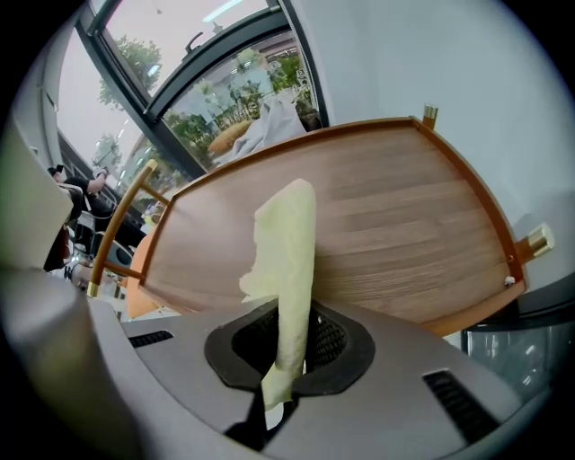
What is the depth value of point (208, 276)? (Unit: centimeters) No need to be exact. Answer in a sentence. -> Point (208, 276) has a depth from the camera of 16cm.
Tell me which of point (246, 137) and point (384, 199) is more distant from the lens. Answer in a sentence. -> Comparing point (384, 199) and point (246, 137), the more distant object is point (246, 137).
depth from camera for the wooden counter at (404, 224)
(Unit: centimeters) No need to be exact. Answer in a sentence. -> The distance between the lens and the wooden counter at (404, 224) is 11cm.
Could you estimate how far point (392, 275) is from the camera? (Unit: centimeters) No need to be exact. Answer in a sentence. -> Relative to the camera, point (392, 275) sits at a depth of 9cm.
